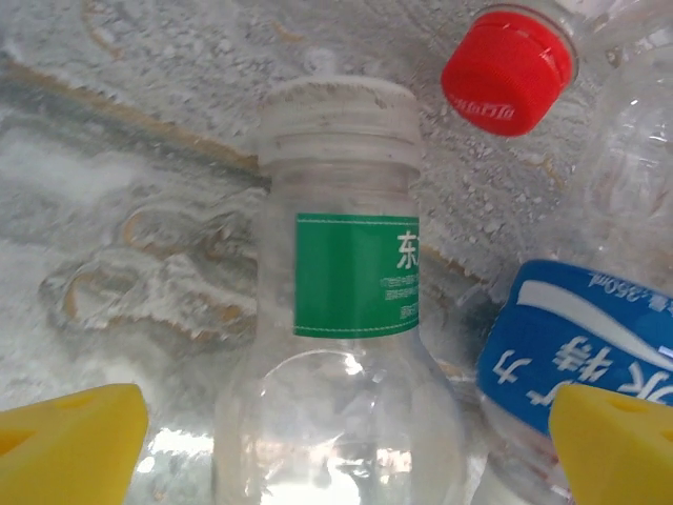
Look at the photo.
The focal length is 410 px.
[request] Could you work out how far sideways the hand must move to line up with the blue label? (Unit: m) Roughly is fine. Digits only. Positive means right.
[reply] +0.06
[request] Sideways, where's the red-capped bottle at pixel (515,62) compared to the fingertips? (Unit: m) Roughly is fine. Digits only. Positive means right.
[reply] +0.04
[request] How far is the blue label beyond where the jaws currently end, along the gripper axis? (Unit: m) Roughly is fine. Digits only.
[reply] 0.02
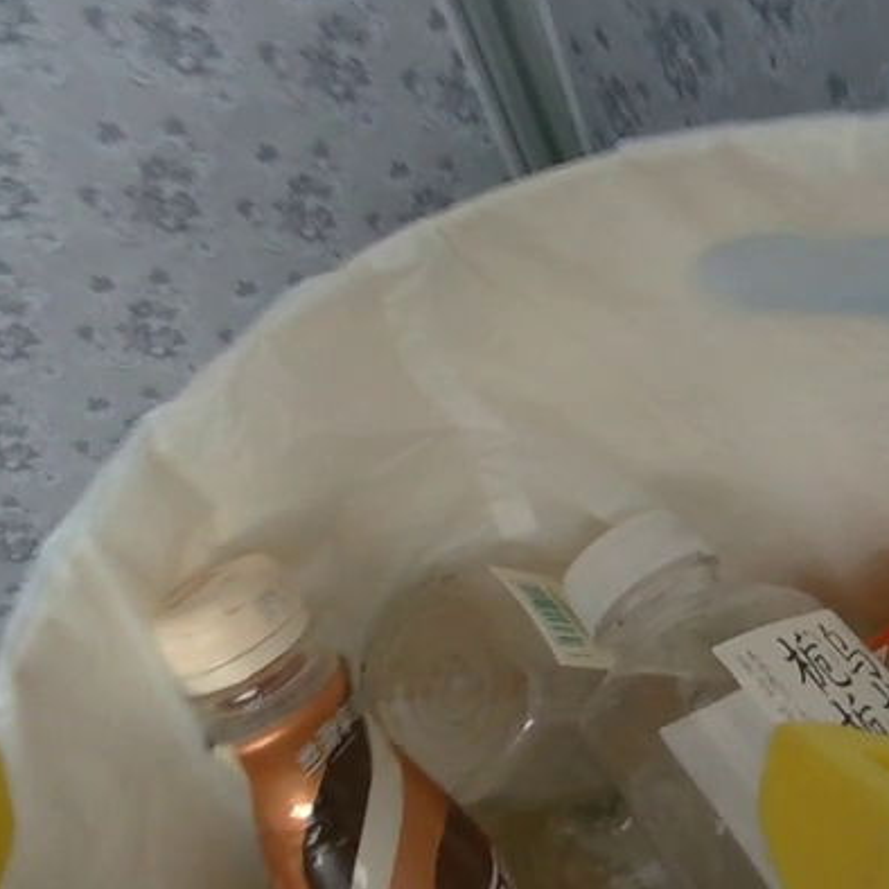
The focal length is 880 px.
[request] Could you work out how far sideways the hand must move to line up with the white cap at pixel (233,617)? (Unit: m) Roughly is fine. Digits only. Positive means right.
[reply] -0.03
[request] Sideways, where's the label at pixel (540,594) compared to the fingertips? (Unit: m) Roughly is fine. Digits only. Use signs: + is right.
[reply] +0.05
[request] How far is the label at pixel (540,594) beyond where the jaws currently end, along the gripper axis? (Unit: m) Roughly is fine. Digits only.
[reply] 0.14
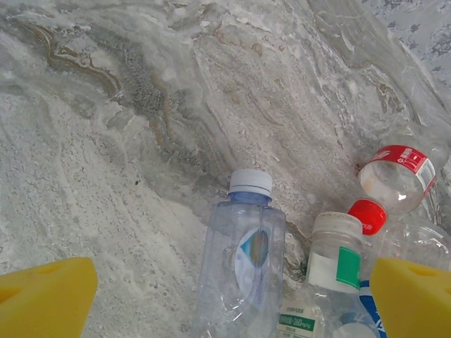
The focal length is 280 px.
[request] How far is the blue-labelled bottle at pixel (240,279) beyond where the jaws currently end, along the gripper axis? (Unit: m) Roughly is fine. Digits only.
[reply] 0.08
